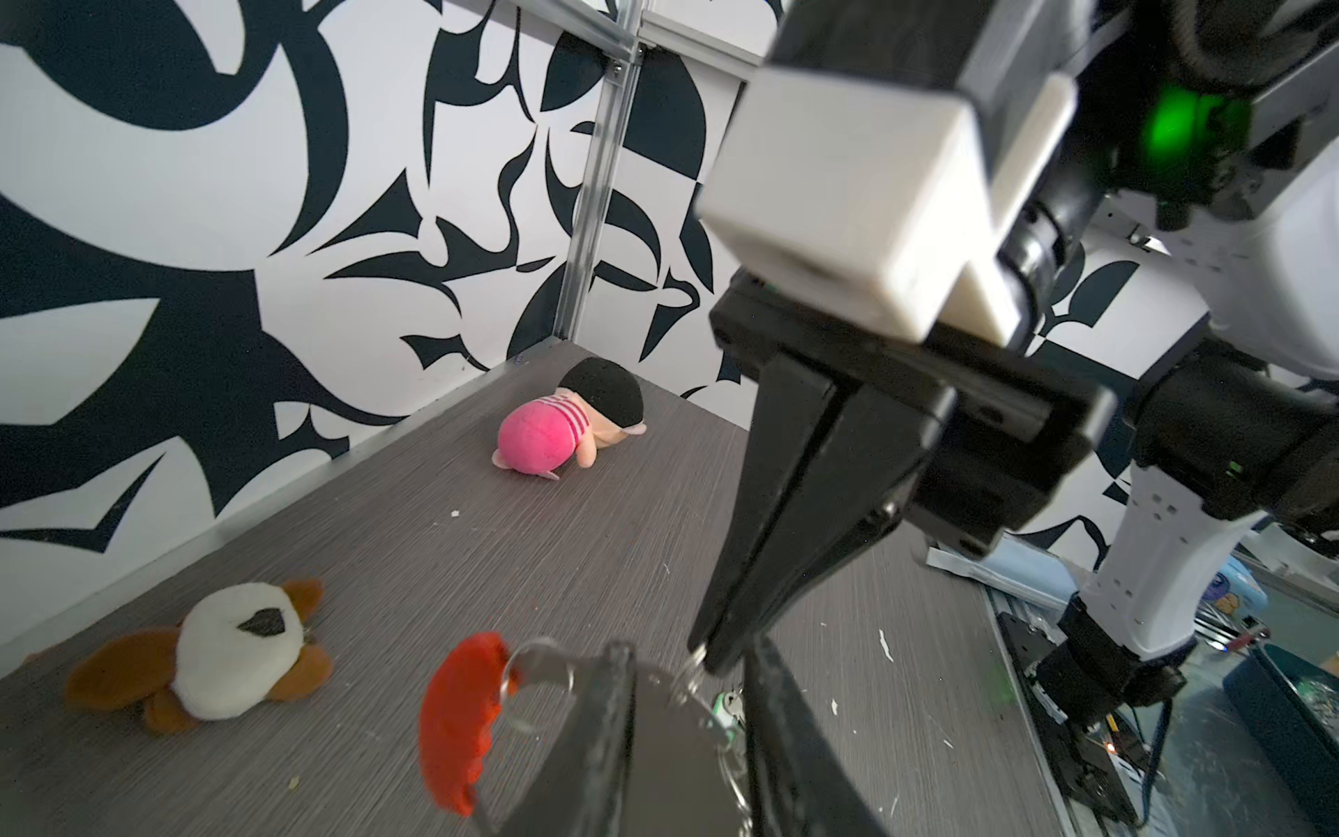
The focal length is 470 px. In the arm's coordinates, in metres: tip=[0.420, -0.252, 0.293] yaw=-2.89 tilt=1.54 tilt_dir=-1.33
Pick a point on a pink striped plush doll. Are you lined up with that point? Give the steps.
Pink striped plush doll: at (543, 442)
Going straight down, the gripper lands at: (682, 670)
Offset right in the picture ≈ -0.085 m
Offset up in the picture ≈ 0.354 m
Picture right, in the arm's axes = (cos(yaw), sin(yaw)) = (cos(-2.89), sin(-2.89)) = (-0.969, -0.249)
Picture up, in the arm's axes = (-sin(yaw), cos(yaw)) = (0.249, -0.969)
Move = offset right * picture right + offset up * picture up = -0.085 * (-0.969, -0.249) + 0.354 * (0.249, -0.969) = (0.171, -0.322) m
New position = tip + move = (0.420, -0.252) + (0.171, -0.322) = (0.591, -0.574) m
Distance to move = sqrt(0.171^2 + (-0.322)^2) = 0.365 m
Lined up (within 0.02 m)? 0.365 >= 0.02, so no
